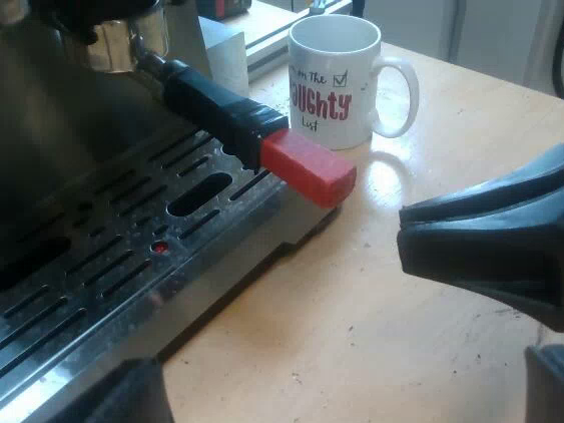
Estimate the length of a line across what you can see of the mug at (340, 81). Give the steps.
Physical size ~ 11.3 cm
Opposite edges: (289, 83), (416, 79)
Size in the image = sqrt((416 - 289)**2 + (83 - 79)**2) = 127 px
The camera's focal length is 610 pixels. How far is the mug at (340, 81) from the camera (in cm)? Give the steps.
Distance = focal length * physical size / size in the image = 610 * 11.3 / 127 = 54.3 cm
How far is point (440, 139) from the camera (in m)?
0.584
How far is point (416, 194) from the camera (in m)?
0.520
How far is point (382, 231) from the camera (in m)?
0.484
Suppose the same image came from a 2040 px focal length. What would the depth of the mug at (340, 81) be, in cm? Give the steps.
Distance = focal length * physical size / size in the image = 2040 * 11.3 / 127 = 181.5 cm
